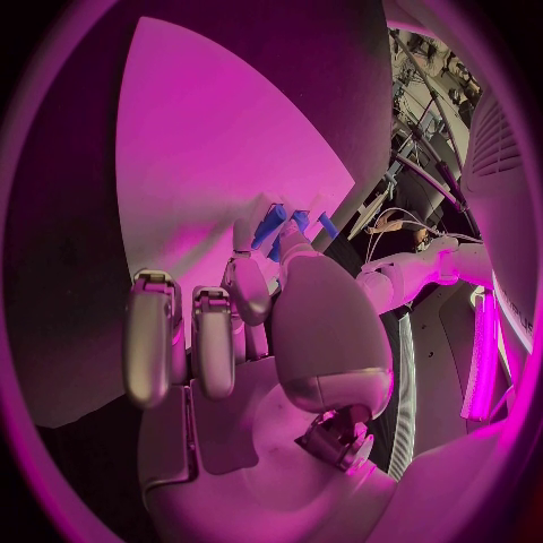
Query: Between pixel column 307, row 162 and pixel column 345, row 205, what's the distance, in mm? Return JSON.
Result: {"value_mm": 305}
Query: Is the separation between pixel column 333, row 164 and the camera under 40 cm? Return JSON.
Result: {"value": true}
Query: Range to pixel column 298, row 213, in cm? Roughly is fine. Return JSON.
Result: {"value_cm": 16}
